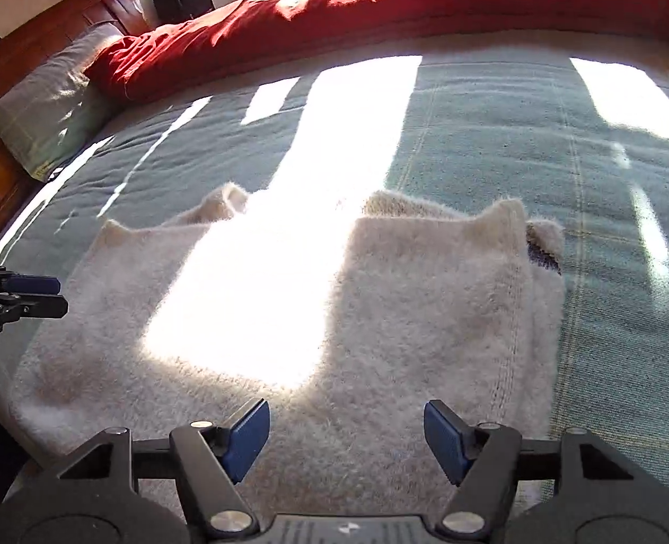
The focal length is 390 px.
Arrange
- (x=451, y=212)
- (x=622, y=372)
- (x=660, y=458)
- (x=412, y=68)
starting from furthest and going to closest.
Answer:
(x=412, y=68) > (x=451, y=212) > (x=622, y=372) > (x=660, y=458)

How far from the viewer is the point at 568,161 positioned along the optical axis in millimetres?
310

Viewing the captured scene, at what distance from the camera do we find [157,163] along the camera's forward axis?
0.633m

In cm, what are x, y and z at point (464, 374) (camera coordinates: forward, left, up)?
(18.2, -6.4, -4.9)

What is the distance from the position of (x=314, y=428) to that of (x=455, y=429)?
11.0cm

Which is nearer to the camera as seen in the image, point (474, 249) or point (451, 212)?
point (474, 249)

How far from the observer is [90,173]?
0.783 metres

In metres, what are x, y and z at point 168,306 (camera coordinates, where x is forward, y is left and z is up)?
(0.294, 0.131, -0.025)

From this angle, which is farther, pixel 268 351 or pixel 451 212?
pixel 451 212

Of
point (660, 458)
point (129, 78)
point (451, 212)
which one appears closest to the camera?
point (660, 458)

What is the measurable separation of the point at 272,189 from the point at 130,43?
1.242 meters

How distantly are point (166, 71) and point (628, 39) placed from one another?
1104 mm

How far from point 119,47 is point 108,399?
1383 mm

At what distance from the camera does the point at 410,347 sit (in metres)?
0.207

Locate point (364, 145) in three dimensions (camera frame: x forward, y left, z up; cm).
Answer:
(42.5, -3.3, 14.1)

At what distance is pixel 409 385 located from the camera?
0.631 feet

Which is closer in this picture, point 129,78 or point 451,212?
point 451,212

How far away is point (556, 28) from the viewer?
0.543 meters

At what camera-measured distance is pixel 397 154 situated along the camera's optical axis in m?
0.393

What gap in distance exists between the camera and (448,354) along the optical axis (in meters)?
0.196

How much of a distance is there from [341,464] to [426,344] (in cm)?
7.7

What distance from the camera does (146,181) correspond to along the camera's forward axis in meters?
0.597
